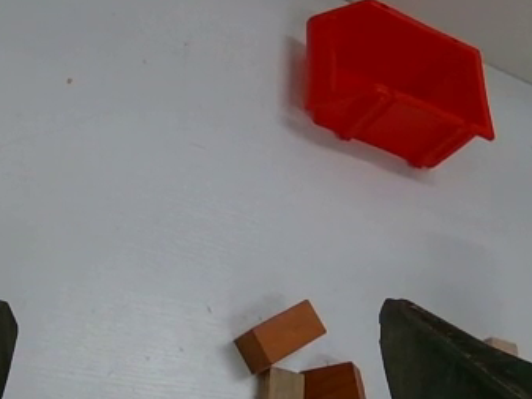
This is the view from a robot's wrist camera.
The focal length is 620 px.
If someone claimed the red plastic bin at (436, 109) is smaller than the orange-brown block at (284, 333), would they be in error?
yes

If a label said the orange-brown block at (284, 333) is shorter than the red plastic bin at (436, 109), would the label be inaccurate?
no

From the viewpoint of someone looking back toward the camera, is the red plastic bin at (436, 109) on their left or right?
left

